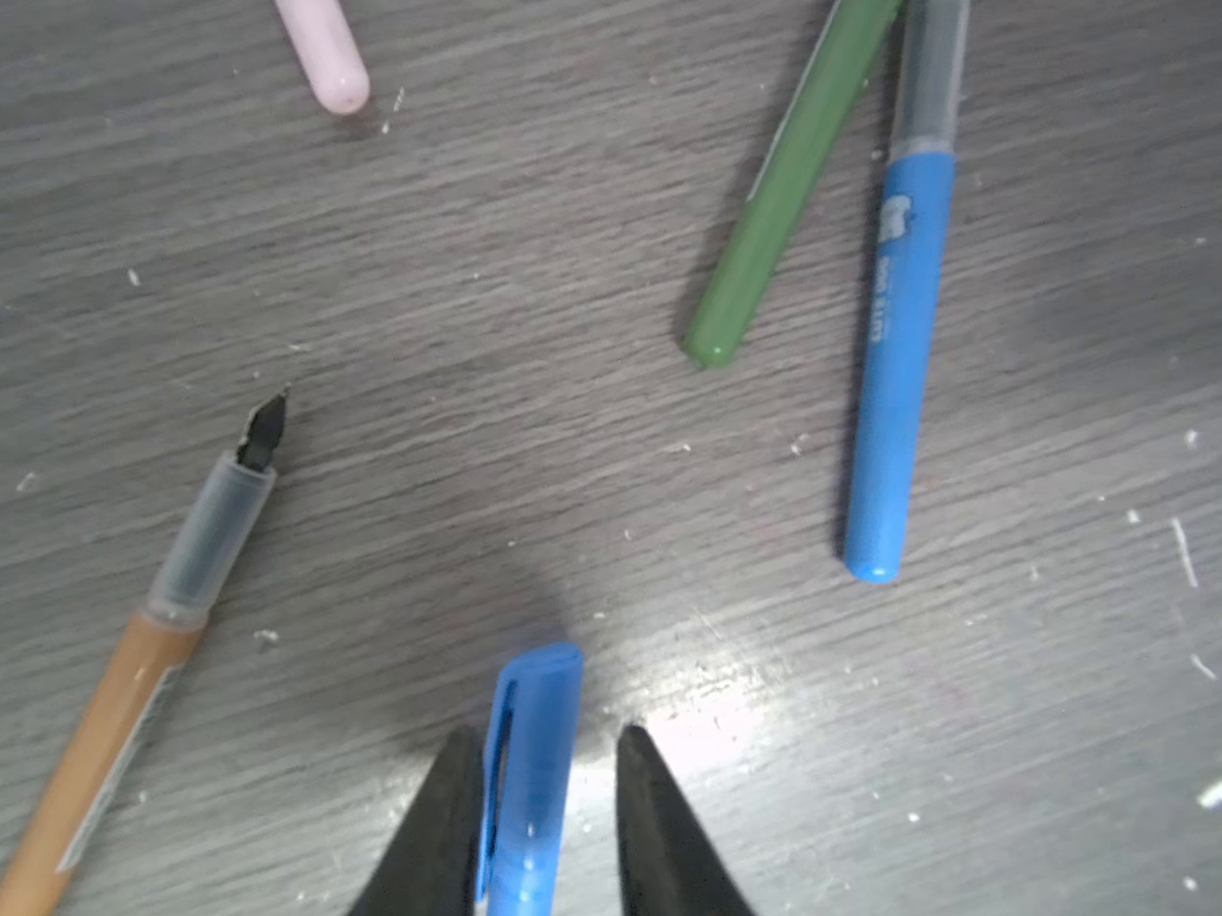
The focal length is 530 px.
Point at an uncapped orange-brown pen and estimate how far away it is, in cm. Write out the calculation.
Position in the image: (106, 728)
Edge pixels: (107, 663), (164, 694)
Size in the image = √((164 − 107)² + (694 − 663)²) = 65 px
Actual size ≈ 1.2 cm
Depth = focal length × actual size / size in the image = 530 × 1.2 / 65 = 9.8 cm
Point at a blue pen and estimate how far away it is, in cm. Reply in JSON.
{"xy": [892, 371], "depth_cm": 10.3}
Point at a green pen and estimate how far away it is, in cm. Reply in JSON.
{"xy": [778, 189], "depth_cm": 10.1}
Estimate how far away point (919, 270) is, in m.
0.101
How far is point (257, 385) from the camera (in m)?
0.104
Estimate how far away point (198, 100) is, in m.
0.100
